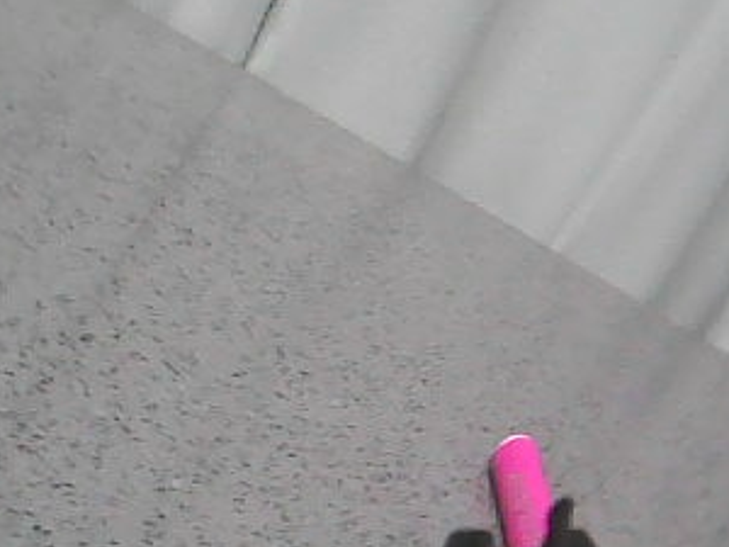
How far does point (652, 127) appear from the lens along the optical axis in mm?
637

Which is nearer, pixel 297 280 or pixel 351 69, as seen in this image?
pixel 297 280

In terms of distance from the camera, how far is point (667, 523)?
42.3 cm

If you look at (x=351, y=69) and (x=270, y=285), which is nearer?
(x=270, y=285)

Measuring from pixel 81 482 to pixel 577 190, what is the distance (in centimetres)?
44.2

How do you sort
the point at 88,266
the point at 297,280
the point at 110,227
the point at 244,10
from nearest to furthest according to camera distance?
the point at 88,266 < the point at 110,227 < the point at 297,280 < the point at 244,10

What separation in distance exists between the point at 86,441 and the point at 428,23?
15.59 inches

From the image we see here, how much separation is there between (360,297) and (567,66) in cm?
26.1

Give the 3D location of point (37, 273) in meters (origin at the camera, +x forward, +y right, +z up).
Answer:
(0.353, -0.091, 0.000)

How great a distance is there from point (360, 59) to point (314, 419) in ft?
1.077

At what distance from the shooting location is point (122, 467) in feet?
0.956

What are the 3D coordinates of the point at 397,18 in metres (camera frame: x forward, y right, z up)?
(0.636, 0.018, 0.135)

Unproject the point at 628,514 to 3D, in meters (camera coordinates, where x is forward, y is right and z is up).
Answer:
(0.414, 0.092, -0.085)

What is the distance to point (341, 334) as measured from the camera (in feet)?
1.383

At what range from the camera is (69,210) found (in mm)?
400

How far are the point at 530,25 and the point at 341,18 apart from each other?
0.106 metres

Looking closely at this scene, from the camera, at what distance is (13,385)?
300 millimetres

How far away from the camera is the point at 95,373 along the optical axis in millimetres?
321

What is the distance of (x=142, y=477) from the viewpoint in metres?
0.291

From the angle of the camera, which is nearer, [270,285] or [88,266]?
[88,266]

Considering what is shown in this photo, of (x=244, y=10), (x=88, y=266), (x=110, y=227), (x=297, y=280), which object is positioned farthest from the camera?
(x=244, y=10)

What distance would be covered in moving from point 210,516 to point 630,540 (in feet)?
0.546

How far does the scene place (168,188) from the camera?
458mm
